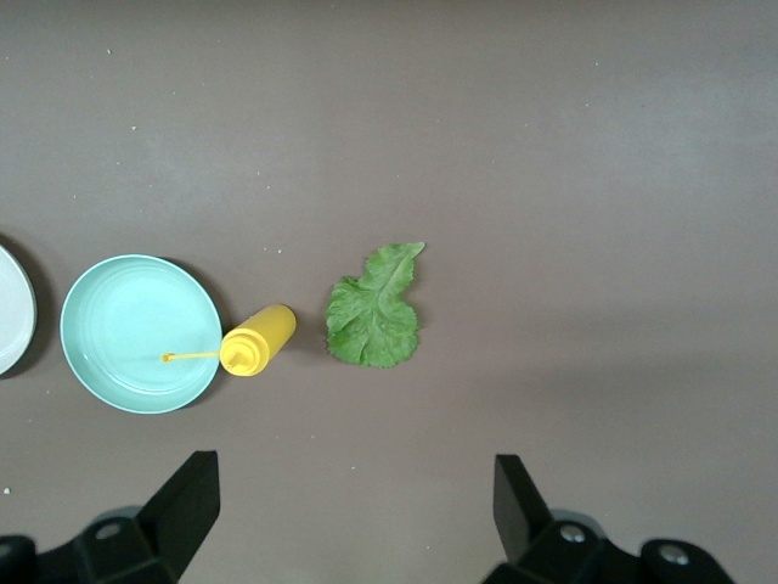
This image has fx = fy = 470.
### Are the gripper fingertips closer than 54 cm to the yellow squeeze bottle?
yep

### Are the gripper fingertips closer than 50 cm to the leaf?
yep

